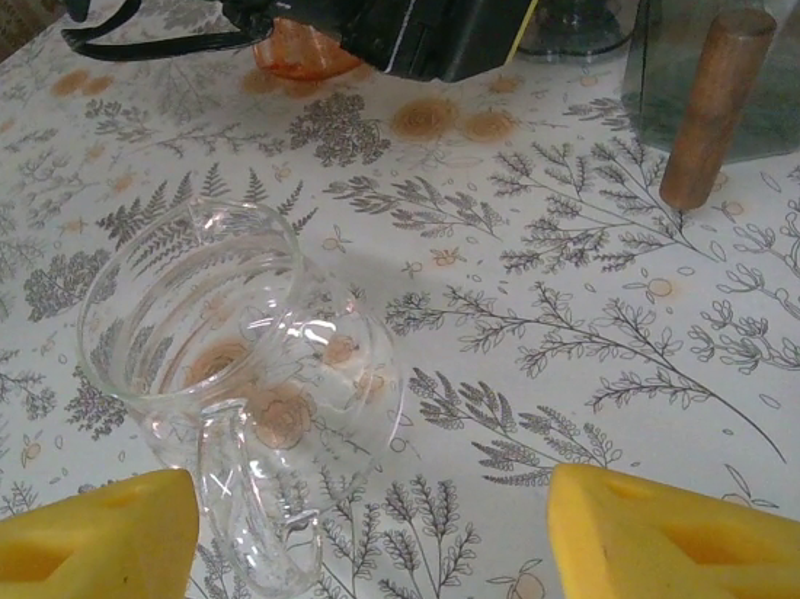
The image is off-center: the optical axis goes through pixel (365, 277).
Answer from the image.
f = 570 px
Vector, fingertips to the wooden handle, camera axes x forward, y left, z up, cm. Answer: (9.2, -12.3, 11.6)
